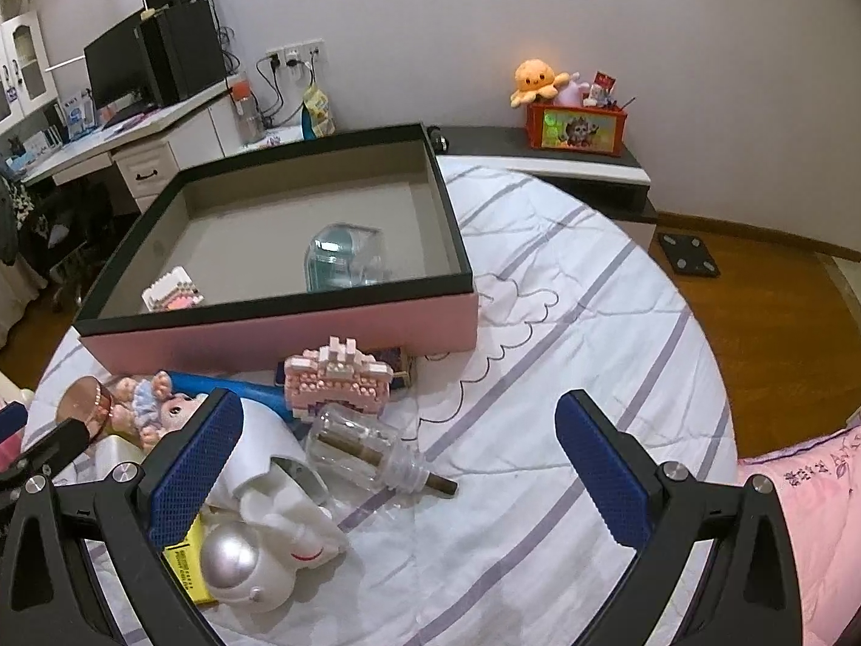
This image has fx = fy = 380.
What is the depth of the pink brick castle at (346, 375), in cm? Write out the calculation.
Actual span ≈ 5.2 cm
Edge pixels: (284, 378), (393, 373)
Span in the image = √((393 - 284)² + (378 - 373)²) = 109 px
Distance = focal length · actual span / span in the image = 380 · 5.2 / 109 = 18.1 cm
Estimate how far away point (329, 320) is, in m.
0.20
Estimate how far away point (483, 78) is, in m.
1.17
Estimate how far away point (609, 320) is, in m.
0.22
